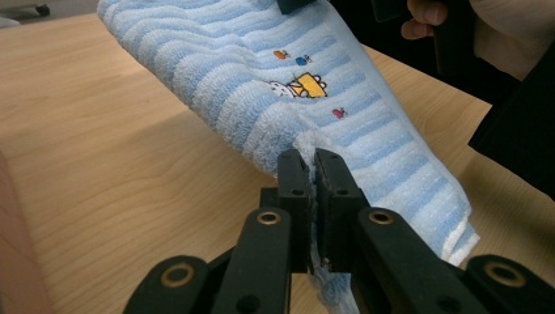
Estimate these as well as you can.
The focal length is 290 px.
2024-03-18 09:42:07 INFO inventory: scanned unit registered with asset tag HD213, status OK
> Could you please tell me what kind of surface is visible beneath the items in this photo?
A light wood-grain tabletop
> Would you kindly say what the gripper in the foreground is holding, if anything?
The gripper is pinching part of a blue-and-white striped towel between its black jaws.
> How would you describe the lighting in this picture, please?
Soft, fairly even indoor light
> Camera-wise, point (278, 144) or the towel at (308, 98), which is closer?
Point (278, 144)
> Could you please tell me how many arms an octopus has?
Eight arms
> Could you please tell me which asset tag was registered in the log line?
HD213
